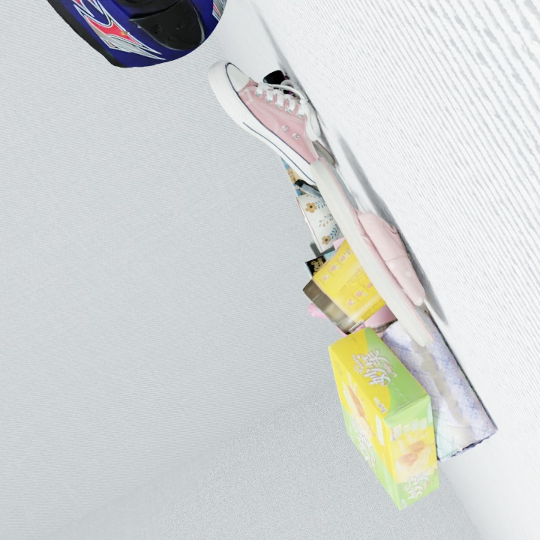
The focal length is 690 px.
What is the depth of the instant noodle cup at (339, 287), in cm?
96.6
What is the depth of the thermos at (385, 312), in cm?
107.2
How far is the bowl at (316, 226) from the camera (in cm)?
128.3
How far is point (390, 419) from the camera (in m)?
0.913
